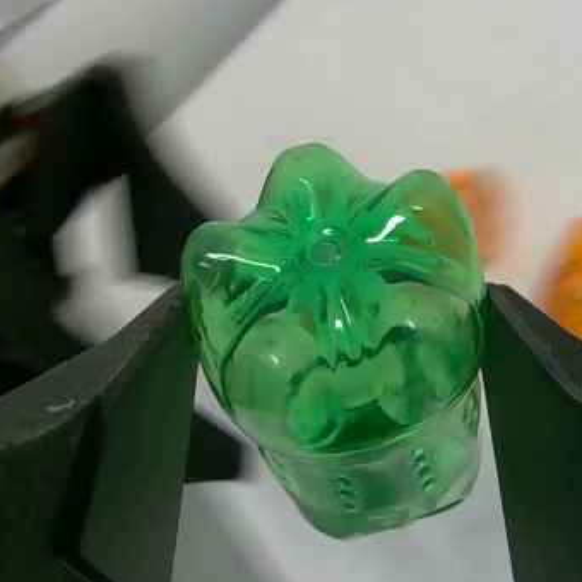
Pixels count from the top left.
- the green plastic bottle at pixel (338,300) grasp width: 6 cm
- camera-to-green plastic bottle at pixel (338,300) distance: 12 cm
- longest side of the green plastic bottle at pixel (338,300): 9 cm
